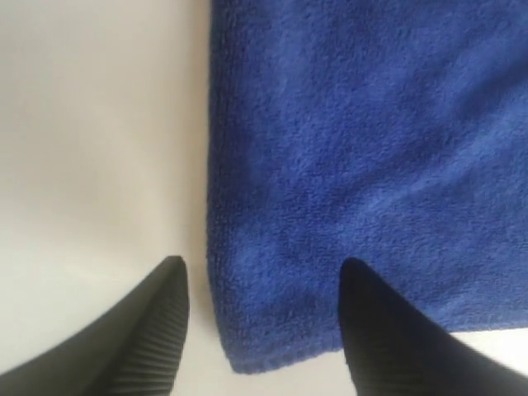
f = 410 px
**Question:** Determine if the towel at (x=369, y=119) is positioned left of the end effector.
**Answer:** nope

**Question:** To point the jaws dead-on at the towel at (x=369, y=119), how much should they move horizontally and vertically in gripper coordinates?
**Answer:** 0.033m right, 0.046m up

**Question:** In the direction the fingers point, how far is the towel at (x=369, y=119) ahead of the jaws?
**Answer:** about 0.022m

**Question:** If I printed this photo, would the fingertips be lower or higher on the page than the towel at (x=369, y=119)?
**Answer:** lower

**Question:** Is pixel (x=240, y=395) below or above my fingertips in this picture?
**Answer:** below

